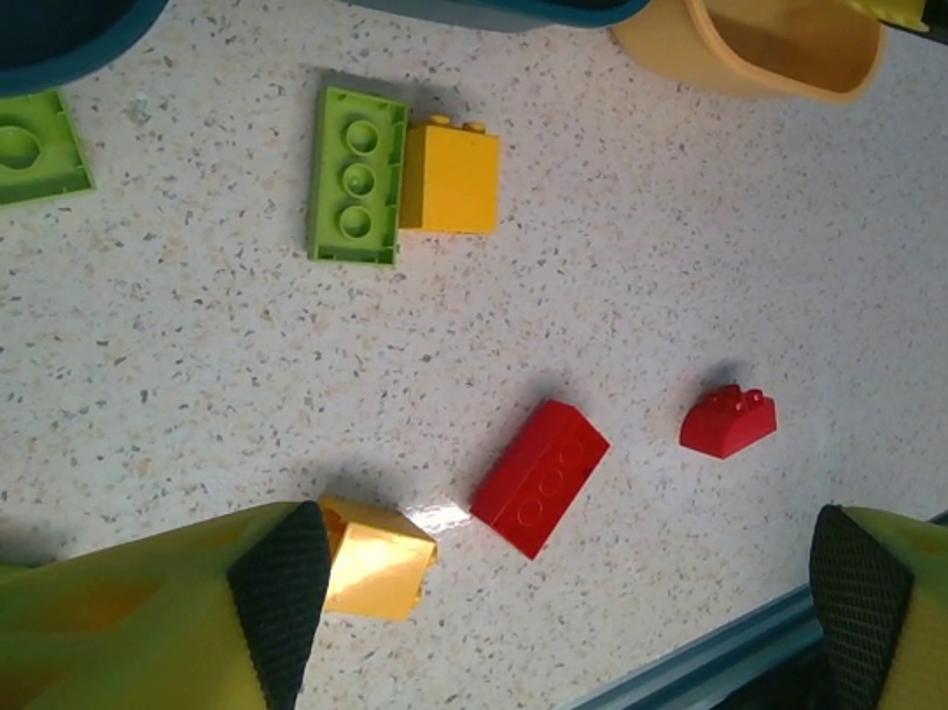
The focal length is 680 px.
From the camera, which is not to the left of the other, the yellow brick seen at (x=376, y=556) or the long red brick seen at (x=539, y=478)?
the long red brick

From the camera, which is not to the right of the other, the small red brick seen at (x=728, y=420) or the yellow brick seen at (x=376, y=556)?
the yellow brick

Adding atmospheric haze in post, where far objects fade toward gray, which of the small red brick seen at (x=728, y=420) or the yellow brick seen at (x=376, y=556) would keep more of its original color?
the yellow brick

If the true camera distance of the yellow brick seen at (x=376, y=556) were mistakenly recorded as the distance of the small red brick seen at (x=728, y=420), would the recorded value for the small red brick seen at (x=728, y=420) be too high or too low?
too low

